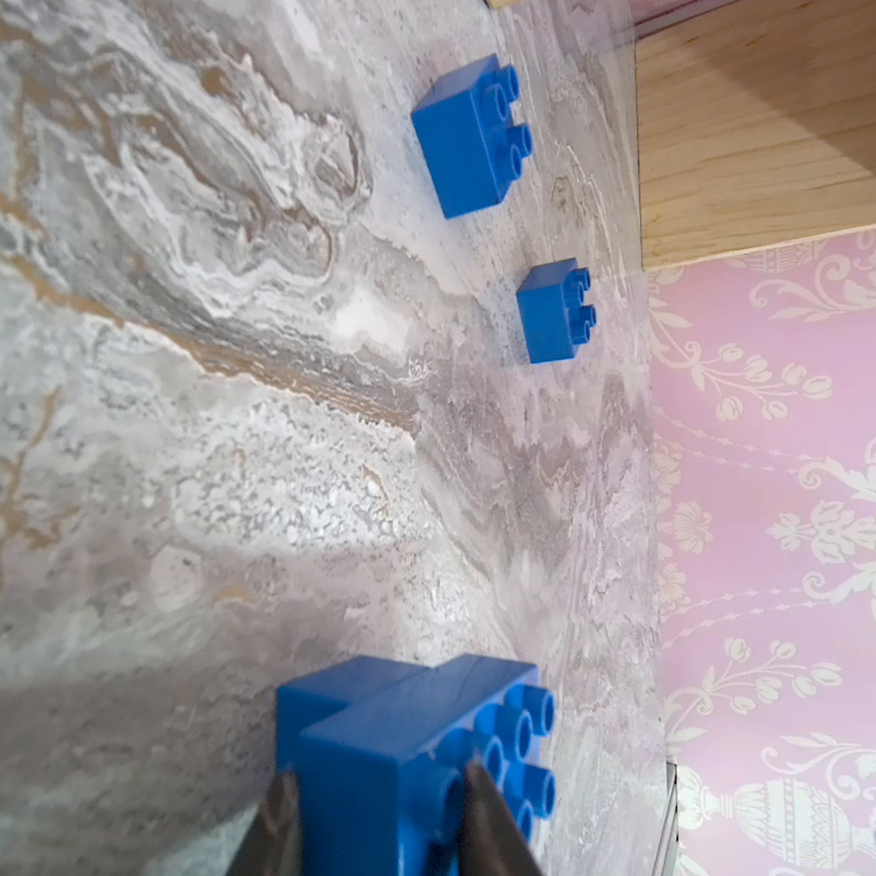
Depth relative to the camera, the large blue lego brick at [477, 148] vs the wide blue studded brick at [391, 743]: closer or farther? farther
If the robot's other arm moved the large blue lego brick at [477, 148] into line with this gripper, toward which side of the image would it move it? left
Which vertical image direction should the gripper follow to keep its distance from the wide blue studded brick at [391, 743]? down
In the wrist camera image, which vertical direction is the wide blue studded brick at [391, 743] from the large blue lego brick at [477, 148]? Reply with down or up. down
